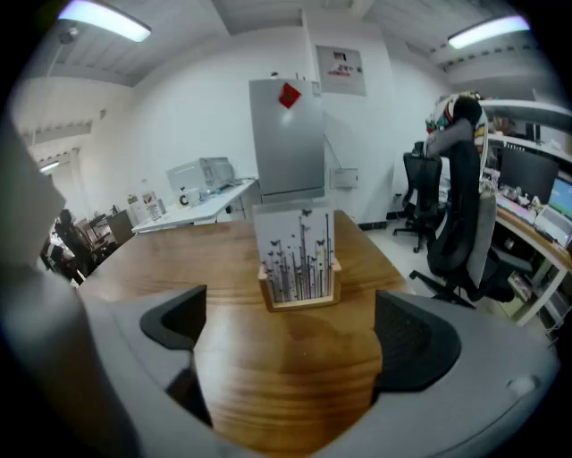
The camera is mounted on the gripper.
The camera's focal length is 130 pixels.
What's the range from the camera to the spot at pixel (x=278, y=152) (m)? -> 0.893 m
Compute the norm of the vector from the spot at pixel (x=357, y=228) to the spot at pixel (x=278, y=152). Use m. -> 0.799 m
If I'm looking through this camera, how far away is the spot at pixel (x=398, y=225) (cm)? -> 158.0 cm
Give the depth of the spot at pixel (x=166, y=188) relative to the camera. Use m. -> 1.560 m
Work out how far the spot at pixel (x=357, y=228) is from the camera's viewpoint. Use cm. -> 36.7 cm
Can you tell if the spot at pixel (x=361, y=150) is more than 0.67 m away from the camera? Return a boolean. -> true
